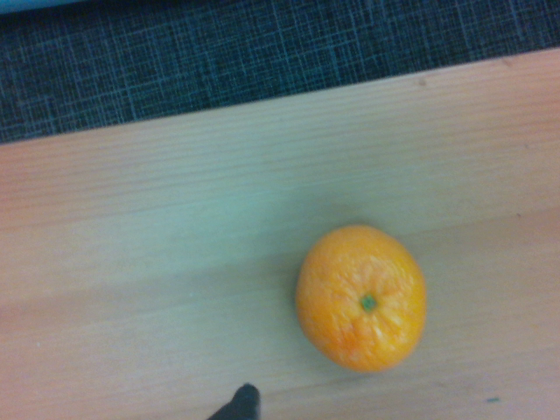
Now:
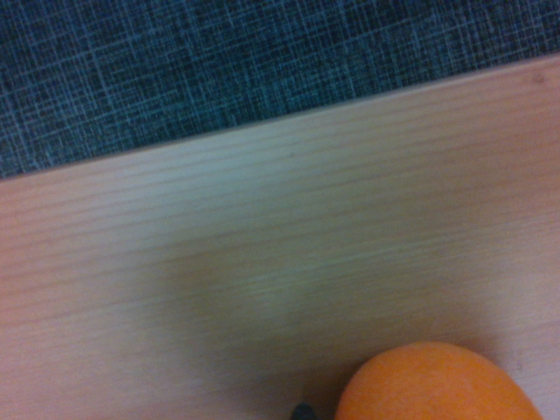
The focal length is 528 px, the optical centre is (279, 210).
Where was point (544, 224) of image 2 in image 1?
[428, 167]
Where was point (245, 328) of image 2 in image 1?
[248, 223]
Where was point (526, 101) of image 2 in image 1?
[416, 95]
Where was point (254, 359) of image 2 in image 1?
[252, 243]
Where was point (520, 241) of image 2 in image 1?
[413, 177]
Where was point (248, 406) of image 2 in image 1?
[248, 273]
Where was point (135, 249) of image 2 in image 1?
[185, 172]
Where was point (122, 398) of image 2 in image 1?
[171, 265]
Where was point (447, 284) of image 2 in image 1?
[370, 202]
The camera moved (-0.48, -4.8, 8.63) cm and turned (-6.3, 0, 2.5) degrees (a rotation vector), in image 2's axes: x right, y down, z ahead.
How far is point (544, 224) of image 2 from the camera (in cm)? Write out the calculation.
In image 1: (428, 167)
Lens distortion: small
With the camera's turn undone = (428, 167) rotated by (6.3, 0, -2.5) degrees = (427, 101)
Shift in y = 101 - 224 = -123 px
Pixels from centre = 101 - 210 = -109 px
Depth = (focal length * move down - pixels from centre * move ahead) / shift = (528 * (-4.8) - (-109) * 8.63) / (-123) = (-2534.4 - (-940.67)) / (-123) = -1593.73 / (-123) = 13.0 cm
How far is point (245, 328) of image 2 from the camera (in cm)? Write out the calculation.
In image 1: (248, 223)
Lens distortion: small
With the camera's turn undone = (248, 223) rotated by (6.3, 0, -2.5) degrees = (247, 166)
Shift in y = 166 - 328 = -162 px
Pixels from centre = 166 - 210 = -44 px
Depth = (focal length * move down - pixels from centre * move ahead) / shift = (528 * (-4.8) - (-44) * 8.63) / (-162) = (-2534.4 - (-379.72)) / (-162) = -2154.68 / (-162) = 13.3 cm
